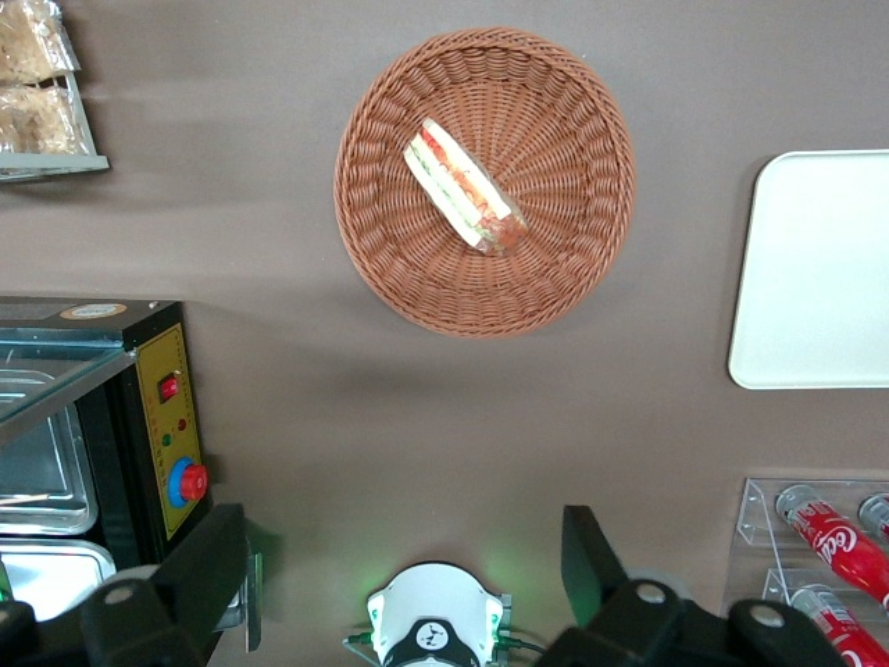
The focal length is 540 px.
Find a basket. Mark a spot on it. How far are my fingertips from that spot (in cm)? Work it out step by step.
Where the fingertips would meet: pixel (408, 513), depth ≈ 16.3 cm
Basket: pixel (556, 264), depth ≈ 58.2 cm
Ahead = object depth - fingertip depth = 58.2 - 16.3 = 41.9 cm
Right of the fingertips ≈ 12.9 cm
Down from the fingertips ≈ -13.4 cm
Straight-line distance = √(ahead² + right² + down²) = √(41.9² + 12.9² + (-13.4)²) = 45.8 cm
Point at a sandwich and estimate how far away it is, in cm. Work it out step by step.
Position in the image: (461, 188)
Edge pixels: (438, 209), (482, 171)
Span in pixels = √((482 - 438)² + (209 - 171)²) = 58 px
True span ≈ 5.2 cm
Distance = focal length · true span / span in pixels = 540 · 5.2 / 58 = 48.4 cm
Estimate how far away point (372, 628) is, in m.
0.78
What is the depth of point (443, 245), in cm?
58.8
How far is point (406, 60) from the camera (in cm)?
48.9
